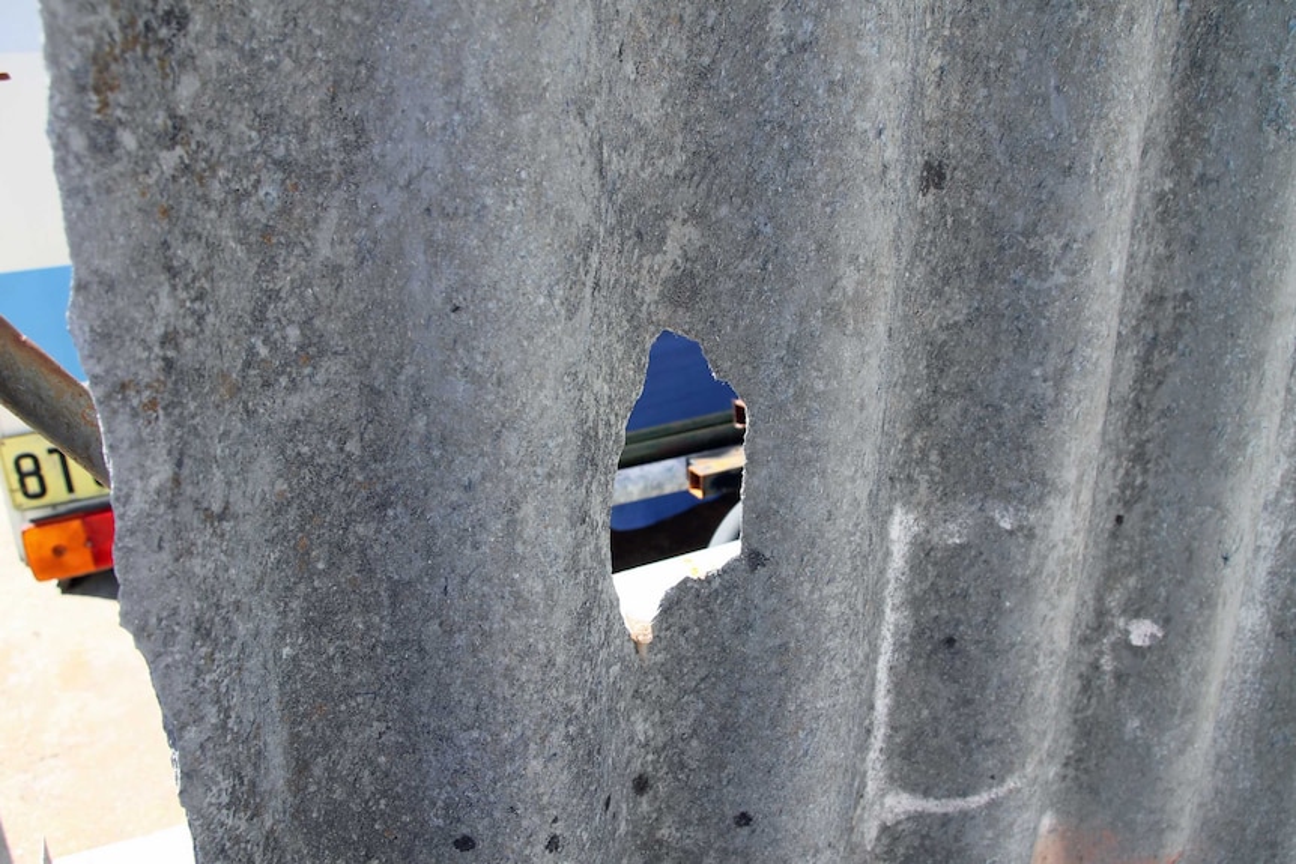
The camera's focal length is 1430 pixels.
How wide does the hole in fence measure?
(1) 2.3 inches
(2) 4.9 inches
(1)
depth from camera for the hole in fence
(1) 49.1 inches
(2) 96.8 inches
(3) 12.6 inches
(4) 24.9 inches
(4)
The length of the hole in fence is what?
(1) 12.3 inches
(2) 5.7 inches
(2)
